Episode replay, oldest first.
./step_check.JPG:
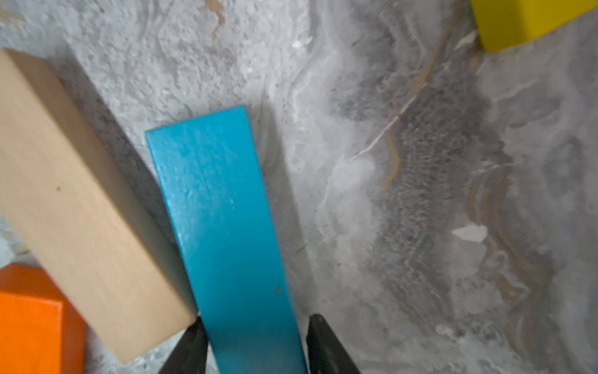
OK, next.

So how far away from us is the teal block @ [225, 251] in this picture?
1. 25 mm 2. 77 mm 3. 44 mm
2
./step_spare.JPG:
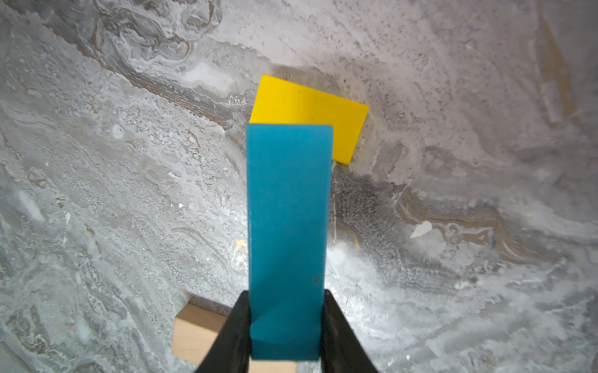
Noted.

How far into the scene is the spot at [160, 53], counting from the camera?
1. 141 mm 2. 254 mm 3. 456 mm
1
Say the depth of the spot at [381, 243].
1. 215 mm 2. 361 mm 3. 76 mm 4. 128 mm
4
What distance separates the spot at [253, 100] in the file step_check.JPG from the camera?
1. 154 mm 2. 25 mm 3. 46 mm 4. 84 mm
4
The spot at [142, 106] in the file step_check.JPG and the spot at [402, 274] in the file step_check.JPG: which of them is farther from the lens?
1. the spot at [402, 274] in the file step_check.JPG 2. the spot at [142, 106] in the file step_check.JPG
1
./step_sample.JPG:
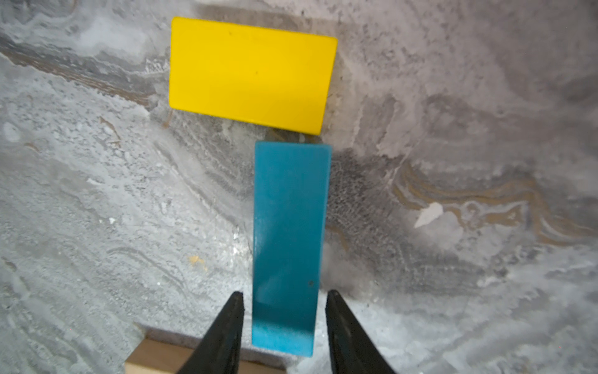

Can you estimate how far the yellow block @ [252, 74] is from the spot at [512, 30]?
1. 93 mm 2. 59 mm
1
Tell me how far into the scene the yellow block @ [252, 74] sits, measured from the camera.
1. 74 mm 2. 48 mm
1
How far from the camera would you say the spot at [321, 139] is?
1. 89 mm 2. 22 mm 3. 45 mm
1
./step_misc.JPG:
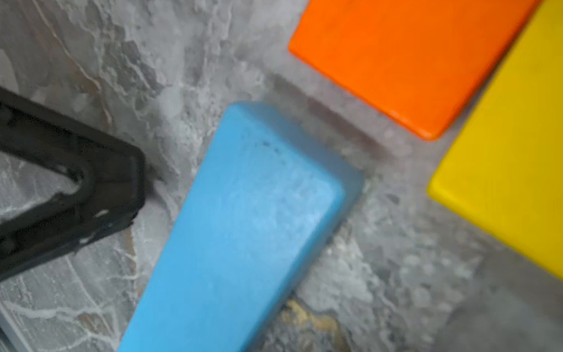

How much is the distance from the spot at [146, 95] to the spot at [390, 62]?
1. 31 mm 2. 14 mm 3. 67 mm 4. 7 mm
3
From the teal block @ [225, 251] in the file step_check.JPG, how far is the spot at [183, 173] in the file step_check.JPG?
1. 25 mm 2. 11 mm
1
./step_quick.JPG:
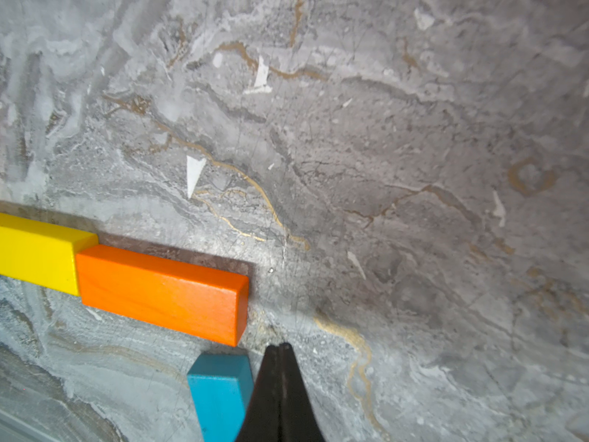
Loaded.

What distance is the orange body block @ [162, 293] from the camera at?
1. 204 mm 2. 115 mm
2
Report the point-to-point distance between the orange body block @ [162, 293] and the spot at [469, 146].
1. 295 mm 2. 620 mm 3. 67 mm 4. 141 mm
4
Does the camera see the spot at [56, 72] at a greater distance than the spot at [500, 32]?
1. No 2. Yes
2
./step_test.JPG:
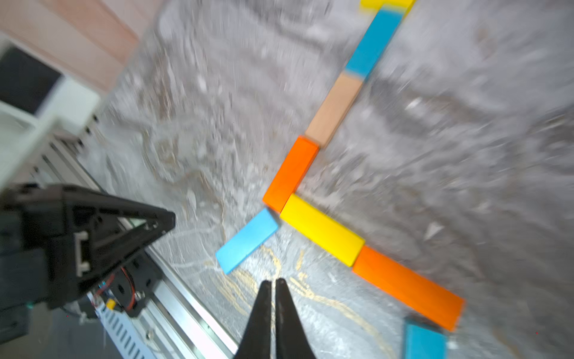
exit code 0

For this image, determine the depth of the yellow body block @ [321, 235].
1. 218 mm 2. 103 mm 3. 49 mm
1
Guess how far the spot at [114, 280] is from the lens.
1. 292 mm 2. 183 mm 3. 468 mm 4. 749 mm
1
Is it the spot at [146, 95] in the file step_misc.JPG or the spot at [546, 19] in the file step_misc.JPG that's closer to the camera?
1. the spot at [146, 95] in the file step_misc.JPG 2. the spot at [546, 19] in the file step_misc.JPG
2
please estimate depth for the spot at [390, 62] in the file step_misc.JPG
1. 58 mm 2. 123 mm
1
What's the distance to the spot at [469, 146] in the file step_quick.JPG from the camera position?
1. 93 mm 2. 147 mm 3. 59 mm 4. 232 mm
1
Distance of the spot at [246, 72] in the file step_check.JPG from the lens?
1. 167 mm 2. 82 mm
2
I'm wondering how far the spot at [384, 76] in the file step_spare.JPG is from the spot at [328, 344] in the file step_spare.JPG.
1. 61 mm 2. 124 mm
2
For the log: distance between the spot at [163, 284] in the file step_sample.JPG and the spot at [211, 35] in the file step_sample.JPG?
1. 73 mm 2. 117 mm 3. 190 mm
2
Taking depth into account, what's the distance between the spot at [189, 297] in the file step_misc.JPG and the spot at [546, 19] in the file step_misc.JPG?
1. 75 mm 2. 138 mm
1
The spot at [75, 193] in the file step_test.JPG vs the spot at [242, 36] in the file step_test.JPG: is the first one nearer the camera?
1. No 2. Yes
2
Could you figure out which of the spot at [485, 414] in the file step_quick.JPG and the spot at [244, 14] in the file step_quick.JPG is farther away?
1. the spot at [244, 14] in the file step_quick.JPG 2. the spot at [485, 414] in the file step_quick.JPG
2
